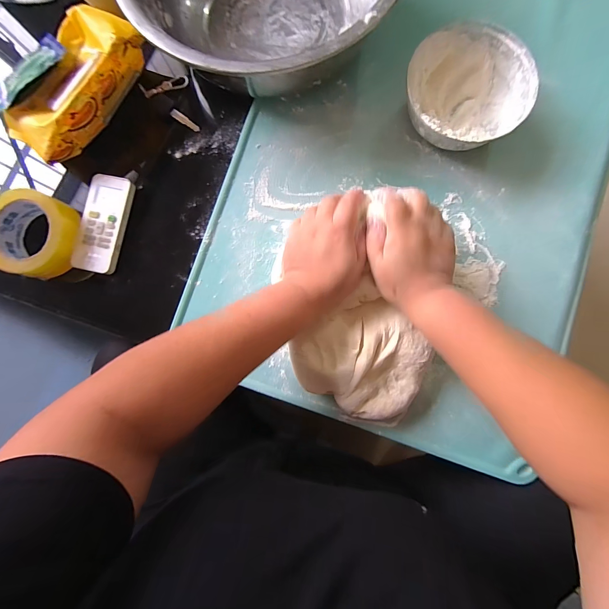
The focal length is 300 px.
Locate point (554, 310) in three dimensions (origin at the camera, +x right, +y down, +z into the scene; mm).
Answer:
(314, 8, 372)

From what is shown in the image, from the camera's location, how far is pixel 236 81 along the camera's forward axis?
379 millimetres

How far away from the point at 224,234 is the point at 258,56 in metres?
0.260

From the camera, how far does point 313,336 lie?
0.345 m

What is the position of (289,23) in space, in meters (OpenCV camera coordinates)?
(-0.021, -0.396, 0.417)

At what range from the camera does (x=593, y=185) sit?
1.238 ft

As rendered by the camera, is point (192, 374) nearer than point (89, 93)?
Yes

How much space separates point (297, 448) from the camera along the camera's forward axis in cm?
39.8

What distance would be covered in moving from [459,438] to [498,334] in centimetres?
18.2

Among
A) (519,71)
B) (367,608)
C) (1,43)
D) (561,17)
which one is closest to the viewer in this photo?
(367,608)

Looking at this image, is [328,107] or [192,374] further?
[328,107]

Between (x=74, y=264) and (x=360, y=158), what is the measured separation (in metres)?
0.413

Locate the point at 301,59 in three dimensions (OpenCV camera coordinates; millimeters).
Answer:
(-3, -251, 303)

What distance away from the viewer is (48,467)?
0.173 m

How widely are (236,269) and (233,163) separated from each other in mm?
147

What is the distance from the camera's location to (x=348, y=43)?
0.300 m

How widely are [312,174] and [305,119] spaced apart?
8.0 cm

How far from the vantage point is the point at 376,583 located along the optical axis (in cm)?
18.5

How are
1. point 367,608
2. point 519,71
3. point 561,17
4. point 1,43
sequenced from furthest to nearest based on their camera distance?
1. point 1,43
2. point 561,17
3. point 519,71
4. point 367,608

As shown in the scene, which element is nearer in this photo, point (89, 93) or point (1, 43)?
point (89, 93)

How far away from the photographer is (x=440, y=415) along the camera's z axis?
37.3cm

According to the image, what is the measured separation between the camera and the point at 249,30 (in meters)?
0.423

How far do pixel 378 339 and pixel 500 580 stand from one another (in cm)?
33.2
